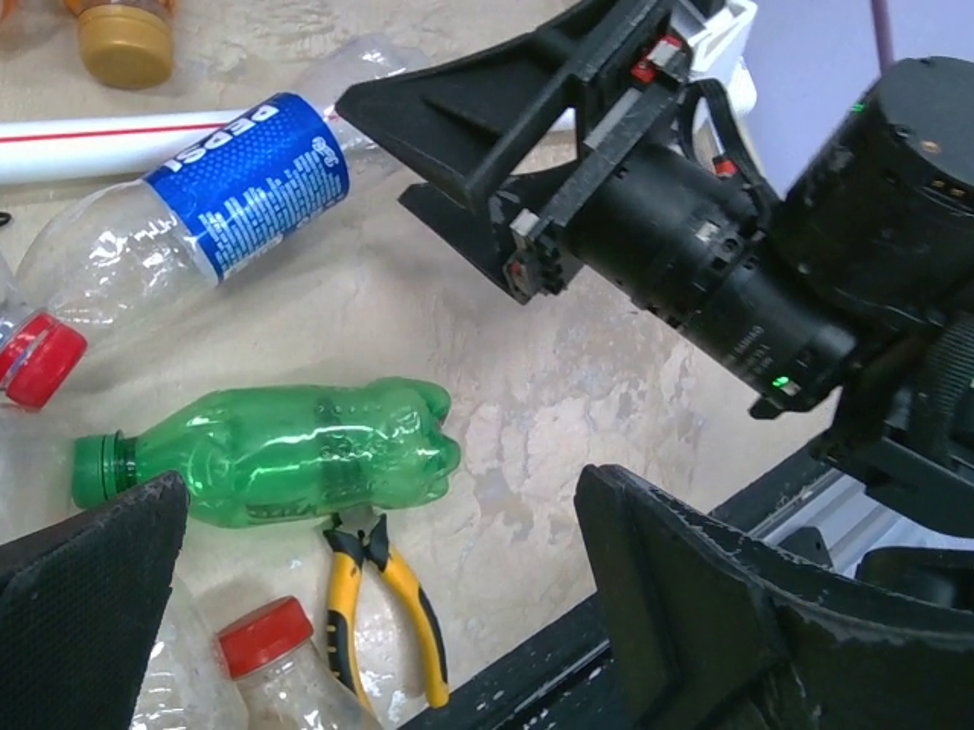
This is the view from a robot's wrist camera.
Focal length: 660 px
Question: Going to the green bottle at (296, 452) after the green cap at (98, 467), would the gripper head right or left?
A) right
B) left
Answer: A

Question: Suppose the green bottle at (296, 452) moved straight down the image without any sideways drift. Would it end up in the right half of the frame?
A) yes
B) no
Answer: B

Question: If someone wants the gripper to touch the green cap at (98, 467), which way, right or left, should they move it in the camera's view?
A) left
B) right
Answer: A

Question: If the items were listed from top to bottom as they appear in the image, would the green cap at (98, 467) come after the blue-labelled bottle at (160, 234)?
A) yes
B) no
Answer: A

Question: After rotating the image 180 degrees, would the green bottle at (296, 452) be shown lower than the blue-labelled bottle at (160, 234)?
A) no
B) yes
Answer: A

